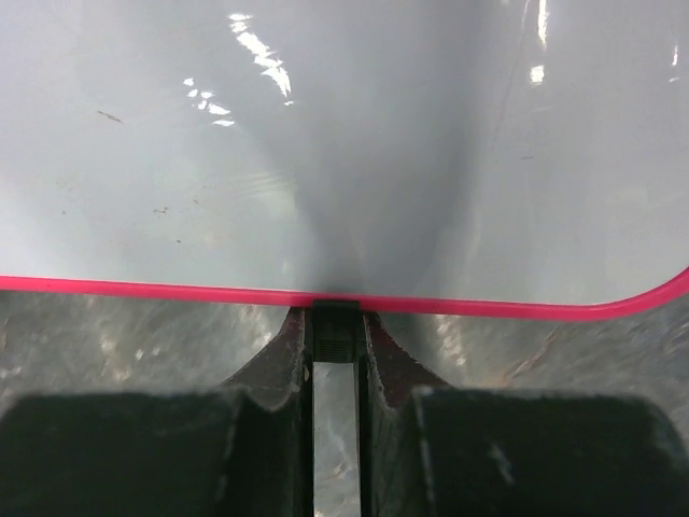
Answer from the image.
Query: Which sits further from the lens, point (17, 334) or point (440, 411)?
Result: point (17, 334)
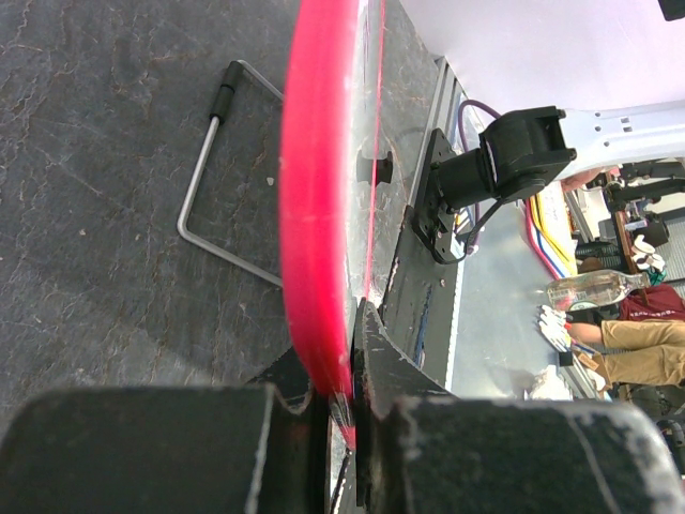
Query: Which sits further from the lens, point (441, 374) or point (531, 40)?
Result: point (531, 40)
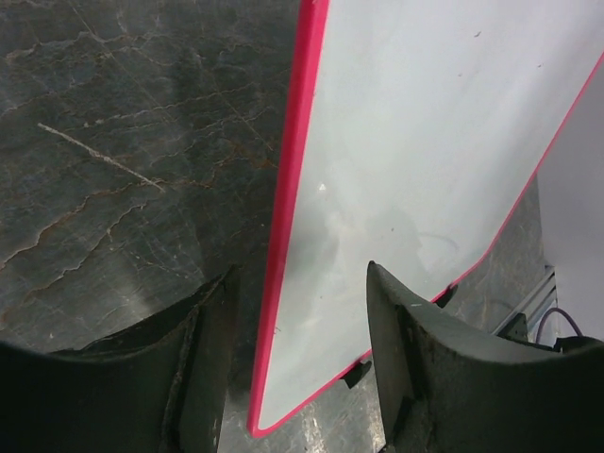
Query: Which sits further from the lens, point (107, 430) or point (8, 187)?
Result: point (8, 187)
